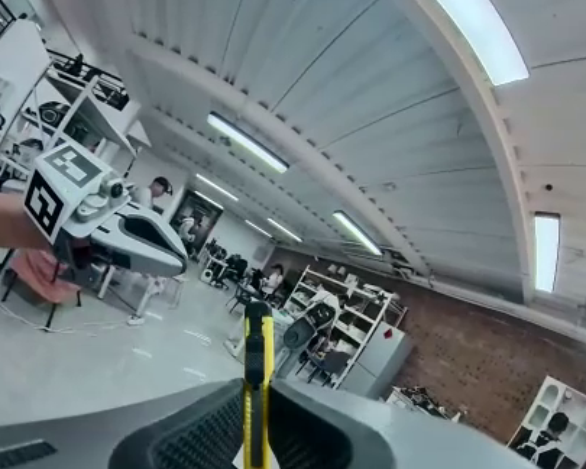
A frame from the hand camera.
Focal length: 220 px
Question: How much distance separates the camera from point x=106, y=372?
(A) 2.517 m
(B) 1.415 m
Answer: (B) 1.415 m

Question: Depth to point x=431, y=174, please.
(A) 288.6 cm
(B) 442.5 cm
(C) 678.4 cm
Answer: (A) 288.6 cm

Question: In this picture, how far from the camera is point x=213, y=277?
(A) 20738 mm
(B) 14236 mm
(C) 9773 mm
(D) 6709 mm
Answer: (D) 6709 mm

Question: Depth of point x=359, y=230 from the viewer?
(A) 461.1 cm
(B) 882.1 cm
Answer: (A) 461.1 cm

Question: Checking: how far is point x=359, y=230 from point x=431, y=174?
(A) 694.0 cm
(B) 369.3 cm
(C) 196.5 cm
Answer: (C) 196.5 cm

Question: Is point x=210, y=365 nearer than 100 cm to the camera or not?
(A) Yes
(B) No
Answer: (B) No

